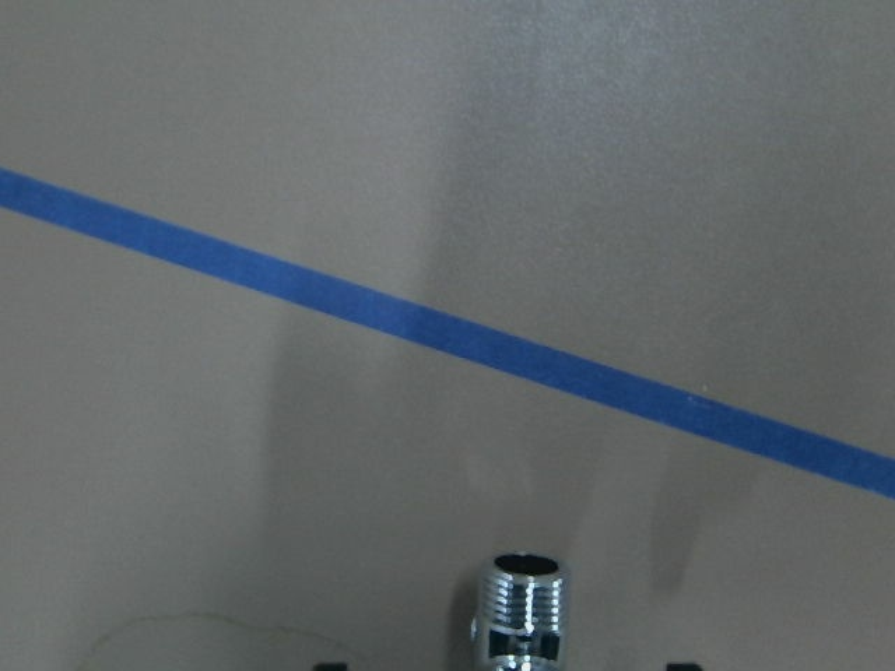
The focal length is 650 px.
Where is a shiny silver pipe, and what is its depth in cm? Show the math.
Position in the image: (529, 608)
Endpoints: (476, 611), (565, 614)
Size in pixels = sqrt((565 - 476)^2 + (614 - 611)^2) = 89 px
Physical size: about 1.9 cm
Depth = focal length * physical size / size in pixels = 650 * 1.9 / 89 = 13.9 cm
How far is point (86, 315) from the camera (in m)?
0.171
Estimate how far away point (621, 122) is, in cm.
16.6
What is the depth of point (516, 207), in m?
0.167
